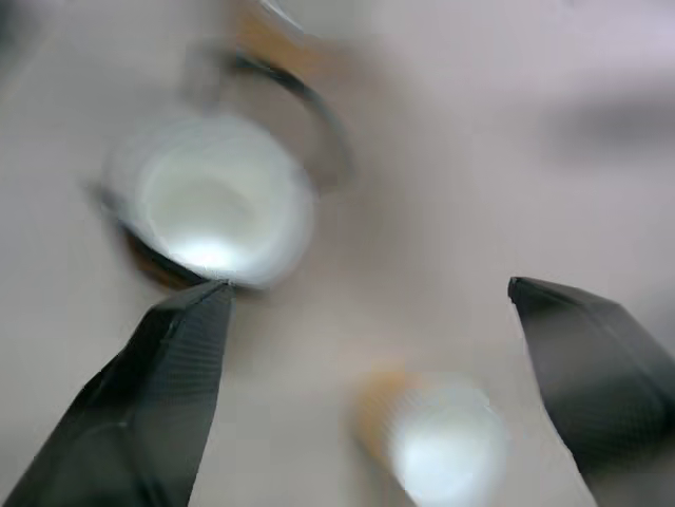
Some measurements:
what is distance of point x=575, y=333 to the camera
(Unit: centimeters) Approximately 7.6cm.
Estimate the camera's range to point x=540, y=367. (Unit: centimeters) Approximately 8.8cm.
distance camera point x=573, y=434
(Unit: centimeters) Approximately 7.6cm.
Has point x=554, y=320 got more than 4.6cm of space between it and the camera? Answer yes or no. Yes.
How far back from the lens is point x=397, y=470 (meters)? Approximately 0.235m.
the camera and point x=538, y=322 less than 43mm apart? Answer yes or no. No.
